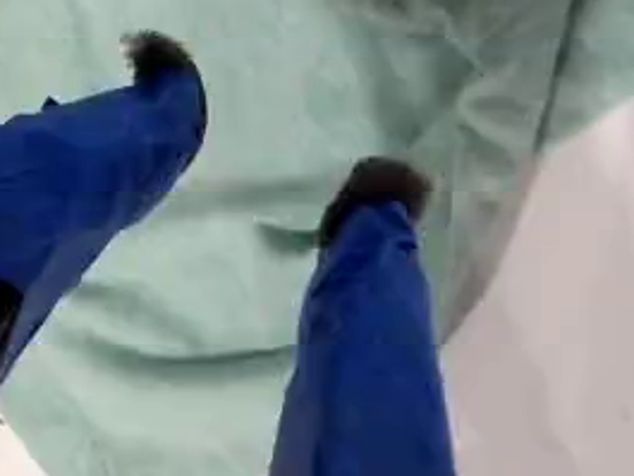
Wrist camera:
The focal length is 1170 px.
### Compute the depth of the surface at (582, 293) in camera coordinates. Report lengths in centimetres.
29.9 centimetres

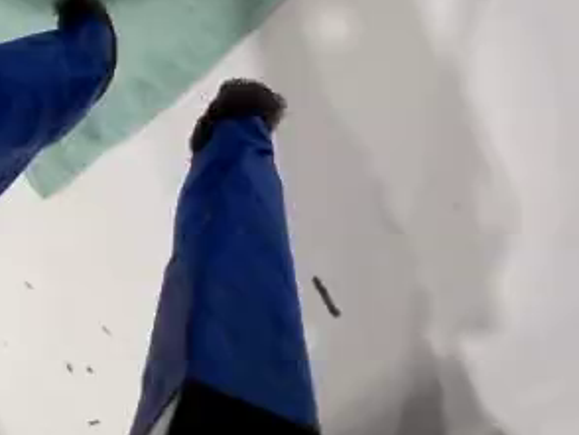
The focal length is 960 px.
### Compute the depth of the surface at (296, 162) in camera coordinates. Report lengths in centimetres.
31.3 centimetres

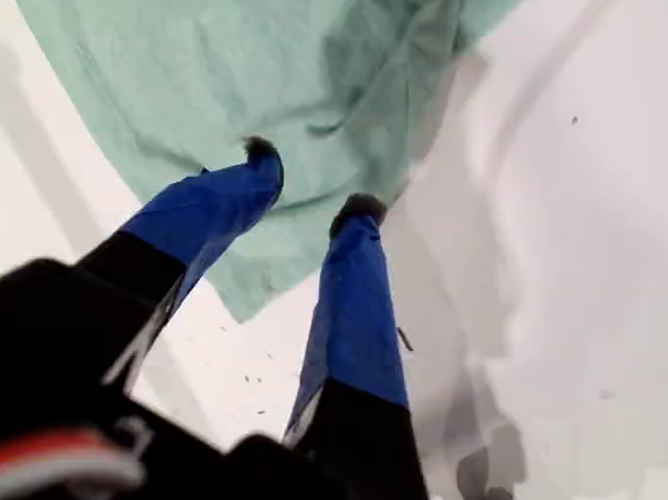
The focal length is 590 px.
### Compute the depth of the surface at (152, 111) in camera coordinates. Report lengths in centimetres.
32.7 centimetres

